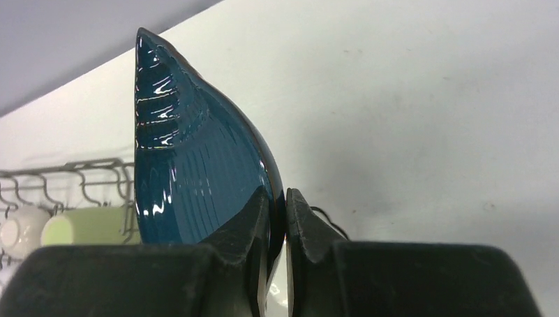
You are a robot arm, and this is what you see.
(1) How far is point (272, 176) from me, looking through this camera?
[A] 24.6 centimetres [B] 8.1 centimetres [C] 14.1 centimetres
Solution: [C]
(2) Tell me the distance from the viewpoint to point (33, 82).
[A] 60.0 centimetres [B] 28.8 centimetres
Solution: [A]
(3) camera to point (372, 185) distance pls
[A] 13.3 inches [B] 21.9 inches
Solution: [A]
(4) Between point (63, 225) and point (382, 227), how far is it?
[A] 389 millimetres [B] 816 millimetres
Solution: [A]
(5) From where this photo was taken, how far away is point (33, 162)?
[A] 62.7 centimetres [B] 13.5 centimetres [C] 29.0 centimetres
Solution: [A]
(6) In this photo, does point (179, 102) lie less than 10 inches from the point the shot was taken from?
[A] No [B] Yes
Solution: [B]
